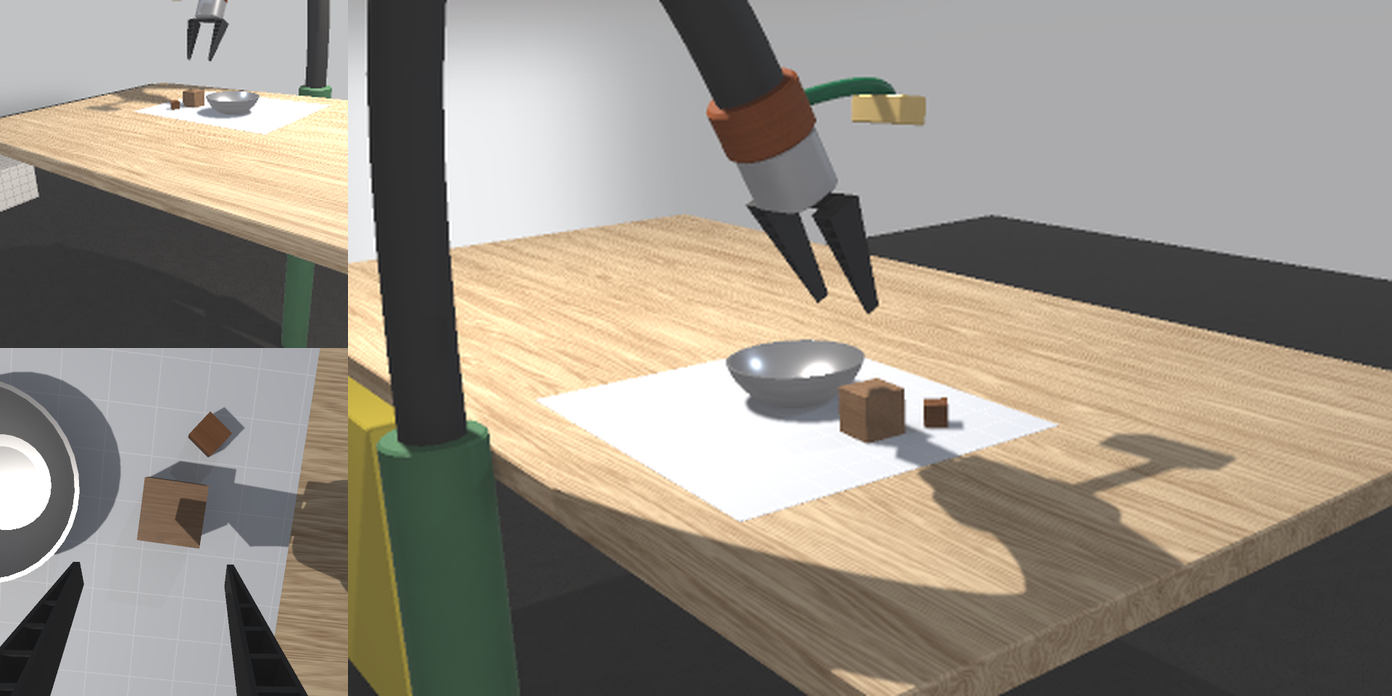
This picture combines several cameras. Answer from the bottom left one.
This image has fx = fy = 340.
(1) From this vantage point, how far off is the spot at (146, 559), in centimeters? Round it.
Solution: 27 cm.
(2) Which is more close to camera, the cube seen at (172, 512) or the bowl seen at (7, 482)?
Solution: The cube.
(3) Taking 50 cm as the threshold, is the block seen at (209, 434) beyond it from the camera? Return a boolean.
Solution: False
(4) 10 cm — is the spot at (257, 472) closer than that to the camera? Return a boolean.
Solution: False
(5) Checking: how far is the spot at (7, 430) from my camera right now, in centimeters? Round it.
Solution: 25 cm.
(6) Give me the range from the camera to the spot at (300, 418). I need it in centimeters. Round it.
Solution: 25 cm.
